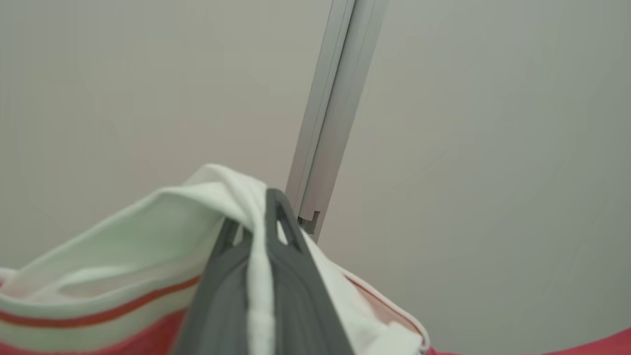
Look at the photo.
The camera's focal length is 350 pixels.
Input: Please tell me the depth of pixel (345, 184) as seen from the camera.
Output: About 47.4 cm
Input: camera to pixel (345, 33) distance pls
Output: About 41.6 cm
Input: What distance is pixel (351, 65) from the camera at?
Output: About 43.0 cm
